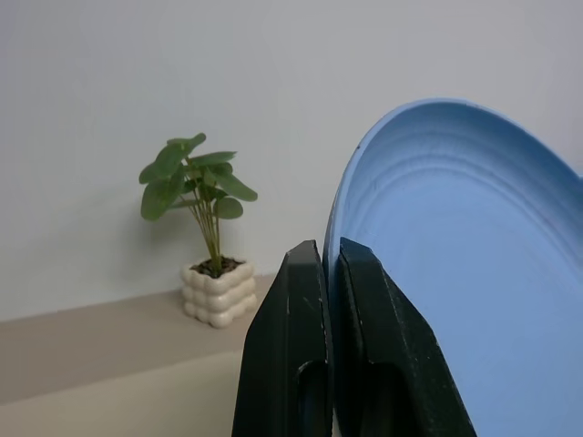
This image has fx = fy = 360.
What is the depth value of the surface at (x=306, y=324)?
I'd estimate 2.5 inches.
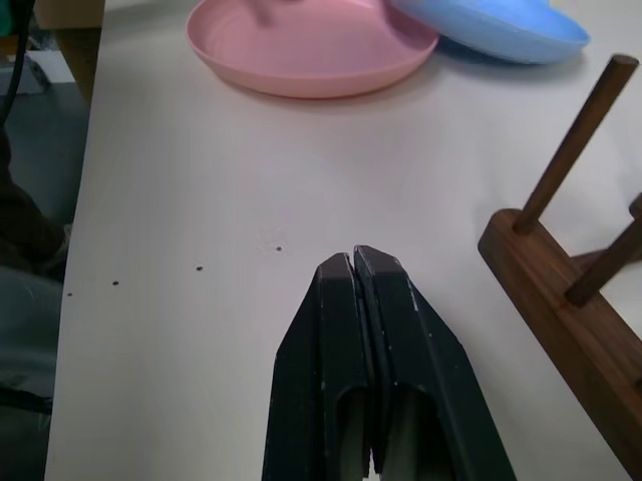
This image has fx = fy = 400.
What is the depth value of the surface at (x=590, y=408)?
I'd estimate 5.8 inches.
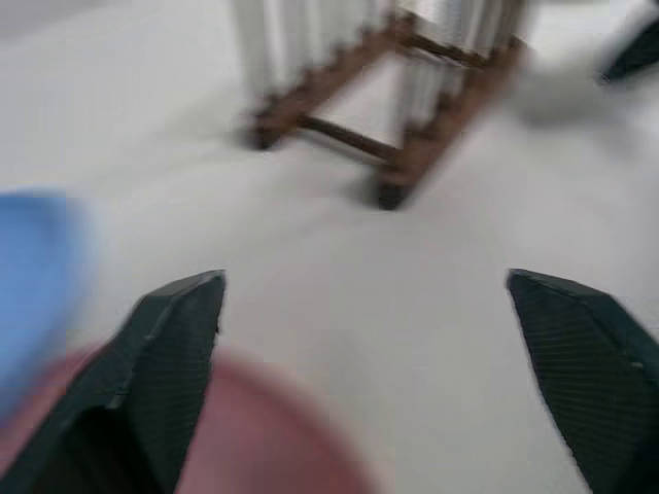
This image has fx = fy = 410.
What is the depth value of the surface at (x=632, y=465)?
I'd estimate 2.4 inches.
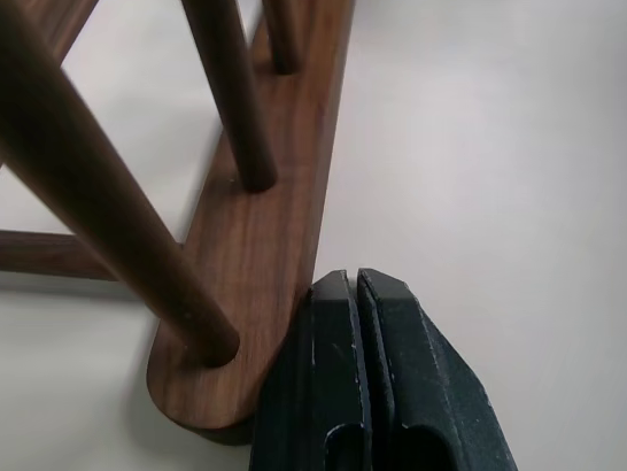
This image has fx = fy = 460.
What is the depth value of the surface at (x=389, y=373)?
I'd estimate 2.5 inches.
